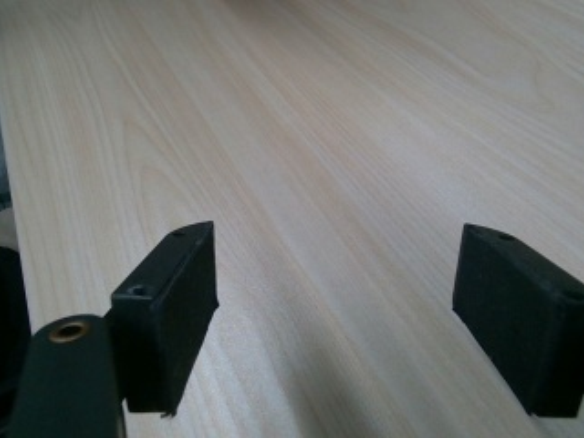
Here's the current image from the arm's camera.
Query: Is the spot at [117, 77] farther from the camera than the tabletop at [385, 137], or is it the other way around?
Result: The spot at [117, 77].
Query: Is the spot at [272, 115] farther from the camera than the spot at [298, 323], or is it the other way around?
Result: The spot at [272, 115].
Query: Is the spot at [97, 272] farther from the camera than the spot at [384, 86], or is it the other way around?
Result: The spot at [384, 86].
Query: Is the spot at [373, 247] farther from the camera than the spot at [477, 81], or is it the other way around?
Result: The spot at [477, 81].
